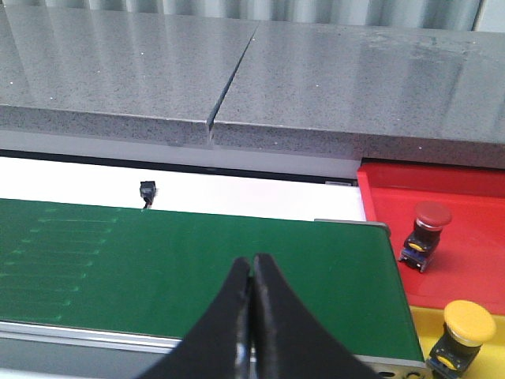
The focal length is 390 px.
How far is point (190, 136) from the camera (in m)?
0.554
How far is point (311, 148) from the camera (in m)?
0.550
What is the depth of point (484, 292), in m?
0.426
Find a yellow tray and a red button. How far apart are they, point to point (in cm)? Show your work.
Yellow tray: pixel (488, 366), depth ≈ 35.8 cm
Red button: pixel (434, 213), depth ≈ 41.7 cm
Difference in the image plane ≈ 13.7 cm
Depth difference = 41.7 - 35.8 = 5.9 cm
Straight-line distance = sqrt(difference in the image plane^2 + depth difference^2) = sqrt(13.7^2 + 5.9^2) = 14.9 cm
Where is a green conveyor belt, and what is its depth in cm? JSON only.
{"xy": [83, 266], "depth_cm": 35.6}
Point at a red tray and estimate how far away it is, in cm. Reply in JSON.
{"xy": [467, 266], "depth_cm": 45.8}
